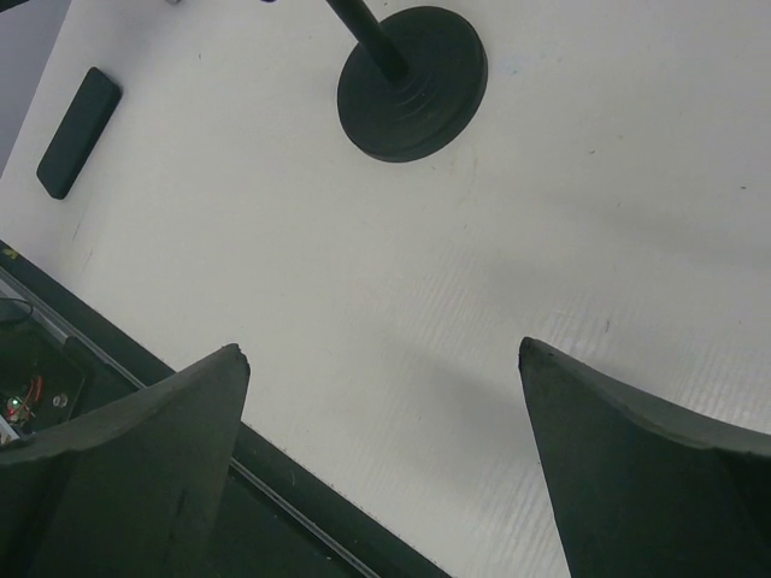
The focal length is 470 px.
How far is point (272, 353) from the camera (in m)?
0.353
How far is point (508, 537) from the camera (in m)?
0.258
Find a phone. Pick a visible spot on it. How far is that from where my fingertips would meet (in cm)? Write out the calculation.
Where the fingertips would meet: at (382, 350), depth ≈ 14.9 cm
Phone: at (98, 96), depth ≈ 50.8 cm
Ahead = object depth - fingertip depth = 50.8 - 14.9 = 35.9 cm
Right of the fingertips ≈ -31.4 cm
Down from the fingertips ≈ -23.4 cm
Distance = √(ahead² + right² + down²) = √(35.9² + (-31.4)² + (-23.4)²) = 53.1 cm
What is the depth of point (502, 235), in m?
0.288
